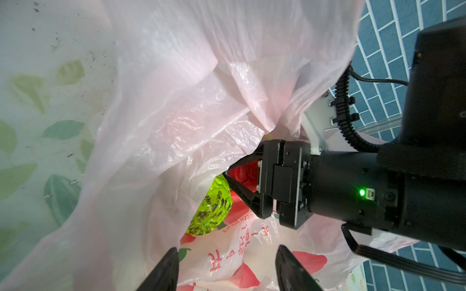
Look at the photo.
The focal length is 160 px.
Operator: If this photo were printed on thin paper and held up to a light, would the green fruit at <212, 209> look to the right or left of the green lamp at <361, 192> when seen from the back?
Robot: right
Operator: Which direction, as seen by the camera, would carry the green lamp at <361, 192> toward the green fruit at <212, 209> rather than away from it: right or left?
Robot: left
